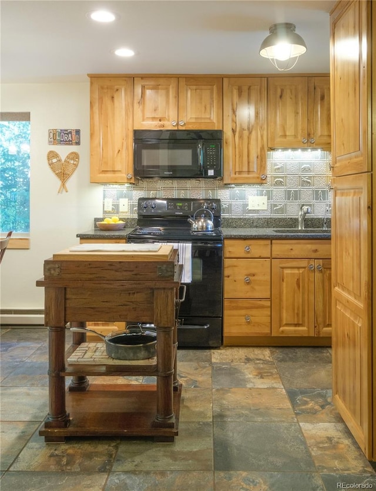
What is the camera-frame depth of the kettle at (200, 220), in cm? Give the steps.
Edges: (187, 220), (213, 220)
Physical size across the view ≈ 20.9 cm
Apparent size = 213 − 187 = 26 px
Focal length ≈ 470 px
Depth = focal length × physical size / apparent size = 470 × 20.9 / 26 = 377.8 cm
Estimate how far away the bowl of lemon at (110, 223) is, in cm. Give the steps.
Edges: (96, 223), (125, 223)
Physical size across the view ≈ 25.3 cm
Apparent size = 125 − 96 = 29 px
Depth = focal length × physical size / apparent size = 470 × 25.3 / 29 = 410.0 cm
